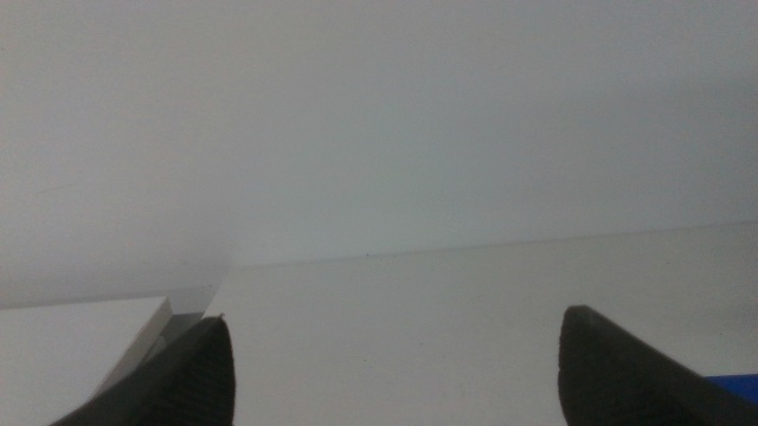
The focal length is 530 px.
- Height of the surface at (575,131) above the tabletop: 133 mm.
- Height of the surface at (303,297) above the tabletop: 0 mm.
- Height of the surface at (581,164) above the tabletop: 94 mm.
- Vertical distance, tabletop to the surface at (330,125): 168 mm.
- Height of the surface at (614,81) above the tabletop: 185 mm.
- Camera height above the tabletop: 281 mm.
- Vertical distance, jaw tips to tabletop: 212 mm.
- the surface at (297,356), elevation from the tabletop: 0 mm.
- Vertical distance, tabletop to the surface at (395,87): 203 mm.
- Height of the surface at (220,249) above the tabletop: 27 mm.
